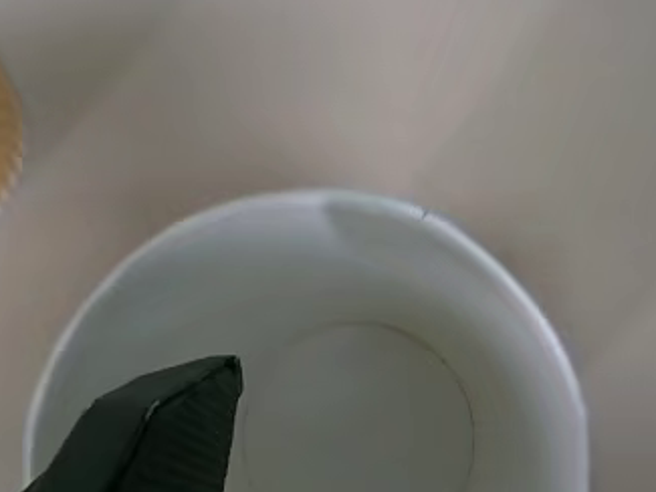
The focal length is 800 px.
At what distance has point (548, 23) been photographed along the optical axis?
19.5 centimetres

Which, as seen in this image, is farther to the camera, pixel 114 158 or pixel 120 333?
pixel 114 158

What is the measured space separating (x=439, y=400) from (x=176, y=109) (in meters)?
0.093

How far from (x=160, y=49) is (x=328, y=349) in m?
0.084

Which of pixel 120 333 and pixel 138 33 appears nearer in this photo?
pixel 120 333

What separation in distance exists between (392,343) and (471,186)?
4.4 centimetres

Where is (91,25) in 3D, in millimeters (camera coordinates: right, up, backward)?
(-56, 53, -203)

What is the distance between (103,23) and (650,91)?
133mm

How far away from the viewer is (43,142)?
0.197 m

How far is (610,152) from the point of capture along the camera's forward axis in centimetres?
18.9

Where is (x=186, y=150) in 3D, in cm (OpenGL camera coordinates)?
(-3.3, 2.2, -19.7)

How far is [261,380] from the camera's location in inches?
6.99

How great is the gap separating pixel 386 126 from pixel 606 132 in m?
0.053

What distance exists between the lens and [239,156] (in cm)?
19.7

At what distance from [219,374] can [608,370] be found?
0.112 m

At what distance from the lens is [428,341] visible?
0.171 meters

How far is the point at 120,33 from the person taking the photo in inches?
7.95

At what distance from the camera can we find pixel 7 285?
19.2cm

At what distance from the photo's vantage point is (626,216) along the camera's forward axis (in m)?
0.186

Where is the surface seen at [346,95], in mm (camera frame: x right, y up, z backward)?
(5, 36, -199)
